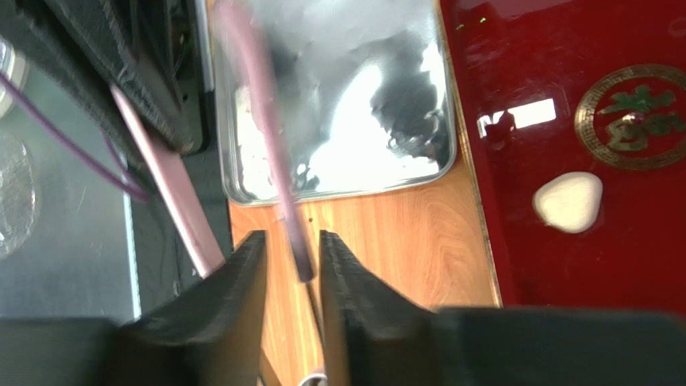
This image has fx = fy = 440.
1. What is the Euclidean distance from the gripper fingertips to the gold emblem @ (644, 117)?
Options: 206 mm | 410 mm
206 mm
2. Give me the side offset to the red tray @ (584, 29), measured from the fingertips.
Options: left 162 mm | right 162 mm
right 162 mm
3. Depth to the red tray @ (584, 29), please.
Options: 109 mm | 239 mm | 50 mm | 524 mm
239 mm
